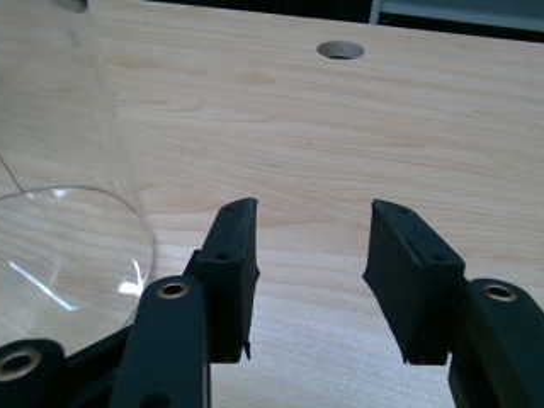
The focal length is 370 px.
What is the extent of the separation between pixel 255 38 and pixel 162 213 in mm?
269

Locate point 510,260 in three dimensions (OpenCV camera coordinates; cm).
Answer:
(12.7, 3.0, 19.2)

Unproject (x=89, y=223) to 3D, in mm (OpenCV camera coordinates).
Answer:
(-106, 11, 217)

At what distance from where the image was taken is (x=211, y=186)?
237mm

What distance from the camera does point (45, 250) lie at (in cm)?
20.4

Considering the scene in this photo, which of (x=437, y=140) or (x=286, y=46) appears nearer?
(x=437, y=140)

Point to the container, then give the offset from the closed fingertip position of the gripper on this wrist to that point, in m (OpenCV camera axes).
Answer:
(24, 170), offset (-0.179, -0.031, 0.140)

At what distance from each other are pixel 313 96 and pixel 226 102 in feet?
0.243

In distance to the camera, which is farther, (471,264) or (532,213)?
(532,213)

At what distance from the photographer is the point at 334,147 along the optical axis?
26.4cm

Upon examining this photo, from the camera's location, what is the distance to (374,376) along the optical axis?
153 millimetres

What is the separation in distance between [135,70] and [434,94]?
0.906 ft

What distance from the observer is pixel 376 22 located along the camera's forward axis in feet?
5.298

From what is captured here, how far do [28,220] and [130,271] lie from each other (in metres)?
0.080

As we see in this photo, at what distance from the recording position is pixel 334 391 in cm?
14.9

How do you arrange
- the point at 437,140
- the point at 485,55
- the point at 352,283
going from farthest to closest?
the point at 485,55 > the point at 437,140 > the point at 352,283

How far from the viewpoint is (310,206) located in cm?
22.3

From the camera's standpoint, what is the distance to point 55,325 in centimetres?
17.3
